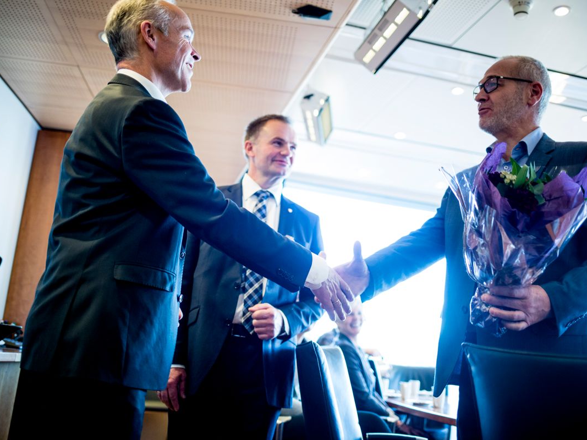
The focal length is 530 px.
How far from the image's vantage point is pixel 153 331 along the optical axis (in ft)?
4.30

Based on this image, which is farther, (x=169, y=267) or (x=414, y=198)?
(x=414, y=198)

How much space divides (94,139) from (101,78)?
306 centimetres

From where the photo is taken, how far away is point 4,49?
3689mm

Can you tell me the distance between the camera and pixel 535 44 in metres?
4.56

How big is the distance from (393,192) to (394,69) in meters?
4.02

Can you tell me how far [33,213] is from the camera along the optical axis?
485 centimetres

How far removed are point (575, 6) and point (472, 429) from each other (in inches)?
163

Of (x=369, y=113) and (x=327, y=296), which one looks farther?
(x=369, y=113)

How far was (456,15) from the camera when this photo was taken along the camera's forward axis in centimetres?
421

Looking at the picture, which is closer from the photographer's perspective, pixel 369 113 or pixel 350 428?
pixel 350 428

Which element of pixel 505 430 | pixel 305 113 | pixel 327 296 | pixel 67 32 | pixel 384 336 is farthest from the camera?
pixel 384 336

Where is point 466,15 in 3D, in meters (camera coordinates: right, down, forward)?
(1.38, -1.63, 4.20)

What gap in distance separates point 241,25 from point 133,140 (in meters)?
2.31

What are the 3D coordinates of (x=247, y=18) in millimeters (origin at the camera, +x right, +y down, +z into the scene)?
(-290, -1280, 3355)

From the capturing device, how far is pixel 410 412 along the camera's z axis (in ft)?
12.8

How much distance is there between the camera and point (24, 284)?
4.72 meters

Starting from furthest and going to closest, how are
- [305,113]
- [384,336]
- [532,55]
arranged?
[384,336], [305,113], [532,55]

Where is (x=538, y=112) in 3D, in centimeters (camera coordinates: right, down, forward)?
(85, -37, 182)

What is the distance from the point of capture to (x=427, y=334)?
29.4 ft

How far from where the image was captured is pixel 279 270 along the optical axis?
5.19 feet

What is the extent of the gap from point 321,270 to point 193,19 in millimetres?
2361

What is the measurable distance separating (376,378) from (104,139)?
12.9ft
